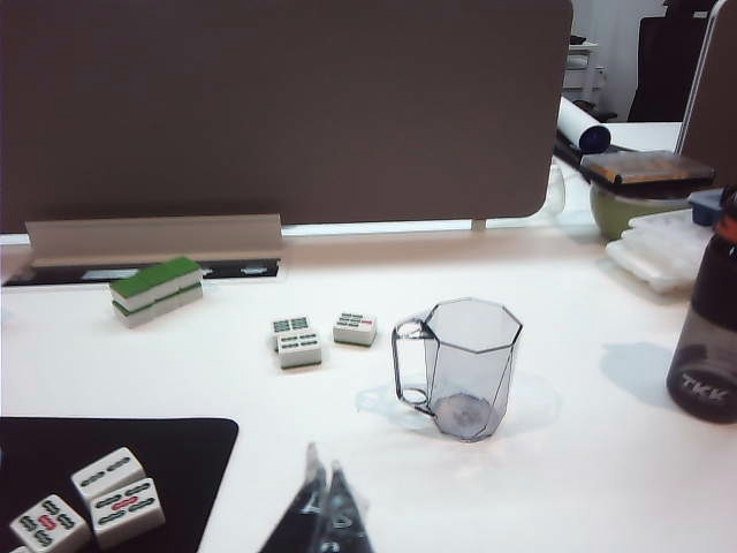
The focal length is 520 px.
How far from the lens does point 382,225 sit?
0.887 m

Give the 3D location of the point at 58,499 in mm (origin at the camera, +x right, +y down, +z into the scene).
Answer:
(-231, 164, 383)

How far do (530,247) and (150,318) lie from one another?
54.5 cm

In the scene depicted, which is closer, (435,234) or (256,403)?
(256,403)

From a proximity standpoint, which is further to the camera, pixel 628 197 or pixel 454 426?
pixel 628 197

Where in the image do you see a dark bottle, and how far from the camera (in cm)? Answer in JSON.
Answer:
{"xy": [705, 333], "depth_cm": 45.5}

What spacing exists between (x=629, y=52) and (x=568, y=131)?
235.3 cm

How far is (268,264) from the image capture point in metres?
0.765

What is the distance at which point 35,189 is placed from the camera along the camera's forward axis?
77.6 centimetres

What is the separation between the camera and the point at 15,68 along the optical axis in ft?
2.249

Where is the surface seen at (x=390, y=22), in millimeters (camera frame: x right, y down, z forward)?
(20, -326, 680)

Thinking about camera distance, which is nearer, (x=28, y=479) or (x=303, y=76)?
(x=28, y=479)

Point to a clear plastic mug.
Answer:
(461, 365)

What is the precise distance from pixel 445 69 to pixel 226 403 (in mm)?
513

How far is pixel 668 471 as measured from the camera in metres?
0.429

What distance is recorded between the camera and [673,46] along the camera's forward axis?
8.177ft

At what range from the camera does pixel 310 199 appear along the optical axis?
0.807 metres

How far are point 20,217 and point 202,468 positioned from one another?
591mm

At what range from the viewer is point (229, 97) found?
0.720m
